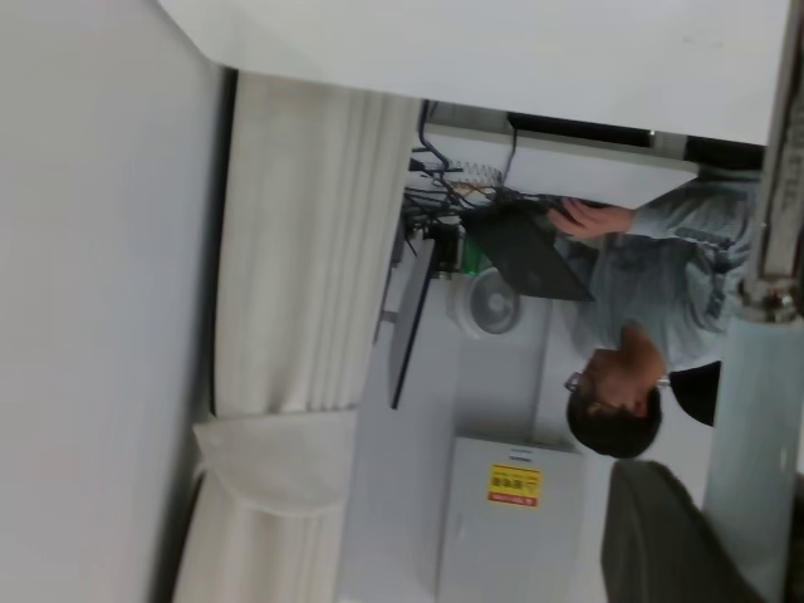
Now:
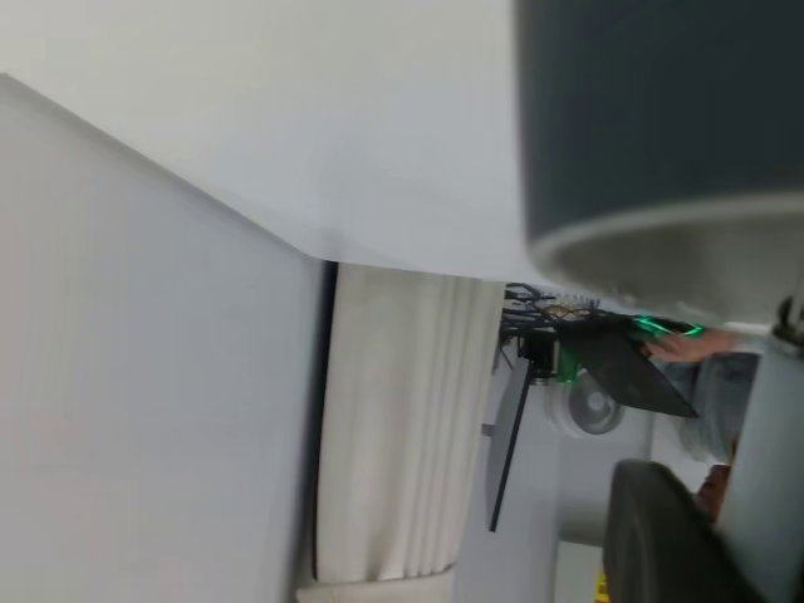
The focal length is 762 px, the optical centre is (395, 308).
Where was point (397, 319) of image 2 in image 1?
[302, 141]
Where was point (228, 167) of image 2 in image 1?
out of view
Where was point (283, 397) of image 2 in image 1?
[177, 215]
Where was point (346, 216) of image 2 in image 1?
out of view
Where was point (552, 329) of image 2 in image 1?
[457, 219]
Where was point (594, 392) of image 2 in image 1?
[495, 294]
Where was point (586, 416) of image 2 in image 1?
[486, 316]
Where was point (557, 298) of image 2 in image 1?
[464, 170]
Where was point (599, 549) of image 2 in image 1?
[494, 444]
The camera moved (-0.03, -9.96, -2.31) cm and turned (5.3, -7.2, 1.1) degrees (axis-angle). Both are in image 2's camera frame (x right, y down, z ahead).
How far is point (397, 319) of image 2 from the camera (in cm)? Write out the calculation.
In image 1: (302, 141)
Lens distortion: small
Without the rotation = (302, 141) rotated by (-5.3, 7.2, -1.1) degrees = (397, 216)
Disparity in y = 216 - 319 = -103 px
Pixels from centre = 216 - 308 = -92 px
Depth = (focal length × move down - pixels from centre × move ahead) / disparity = (762 × (-9.96) - (-92) × (-2.31)) / (-103) = (-7589.52 - 212.52) / (-103) = -7802.04 / (-103) = 75.7 cm
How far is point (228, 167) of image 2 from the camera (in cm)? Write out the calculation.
In image 1: out of view, so can't triangulate
Depth ≈ 44.5 cm
